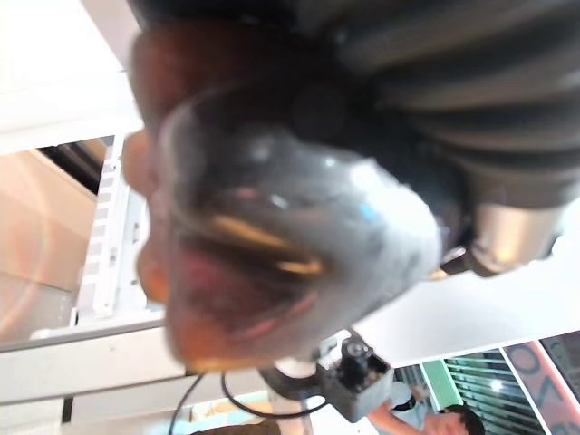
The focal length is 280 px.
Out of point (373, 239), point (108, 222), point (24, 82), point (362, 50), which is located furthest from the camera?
point (108, 222)

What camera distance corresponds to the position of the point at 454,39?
49 millimetres

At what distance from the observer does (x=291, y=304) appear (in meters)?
0.07

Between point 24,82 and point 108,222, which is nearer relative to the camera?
point 24,82

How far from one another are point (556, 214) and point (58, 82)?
1.476 feet

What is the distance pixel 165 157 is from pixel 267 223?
0.03 m

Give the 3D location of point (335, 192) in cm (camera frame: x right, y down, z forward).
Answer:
(1.0, -1.0, 7.0)

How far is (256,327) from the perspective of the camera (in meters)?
0.07

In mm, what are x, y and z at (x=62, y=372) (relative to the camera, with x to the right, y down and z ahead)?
(-202, 121, 247)

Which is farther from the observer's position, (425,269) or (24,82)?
(24,82)

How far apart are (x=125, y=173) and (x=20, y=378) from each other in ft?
0.97

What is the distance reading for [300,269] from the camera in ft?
0.24

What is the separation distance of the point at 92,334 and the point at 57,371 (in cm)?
3.7

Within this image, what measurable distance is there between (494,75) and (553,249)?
2.71 inches

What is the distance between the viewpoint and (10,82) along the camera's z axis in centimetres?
31.6

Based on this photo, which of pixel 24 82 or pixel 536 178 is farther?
pixel 24 82

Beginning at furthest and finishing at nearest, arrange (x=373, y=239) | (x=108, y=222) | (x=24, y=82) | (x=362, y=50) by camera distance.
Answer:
1. (x=108, y=222)
2. (x=24, y=82)
3. (x=373, y=239)
4. (x=362, y=50)

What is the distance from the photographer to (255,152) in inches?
2.43

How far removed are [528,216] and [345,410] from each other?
13.2 centimetres

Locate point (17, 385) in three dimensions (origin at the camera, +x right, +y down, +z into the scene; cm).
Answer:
(-24.3, 13.2, 24.5)

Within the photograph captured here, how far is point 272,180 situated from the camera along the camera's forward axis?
6.4 centimetres

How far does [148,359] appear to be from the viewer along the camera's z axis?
244 millimetres

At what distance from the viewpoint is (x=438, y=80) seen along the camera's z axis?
0.180ft
